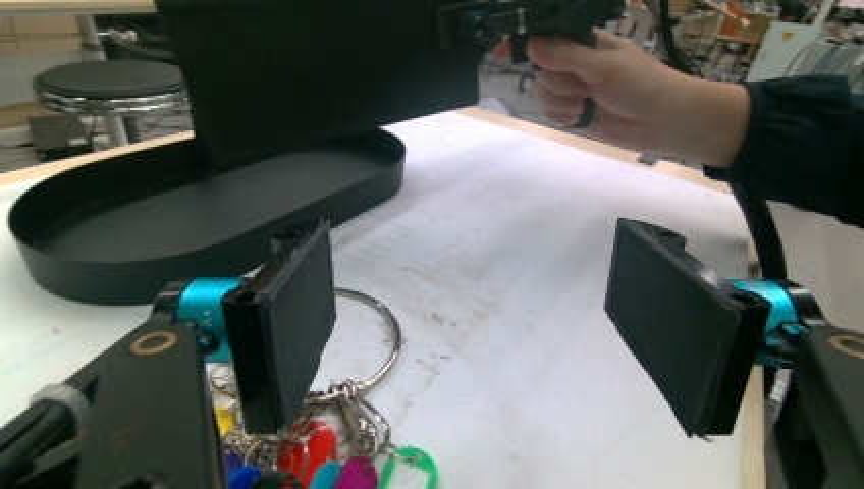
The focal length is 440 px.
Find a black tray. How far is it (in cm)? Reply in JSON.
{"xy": [133, 223], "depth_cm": 31.4}
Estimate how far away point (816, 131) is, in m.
0.326
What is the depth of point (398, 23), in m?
0.275
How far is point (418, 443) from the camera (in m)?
0.195
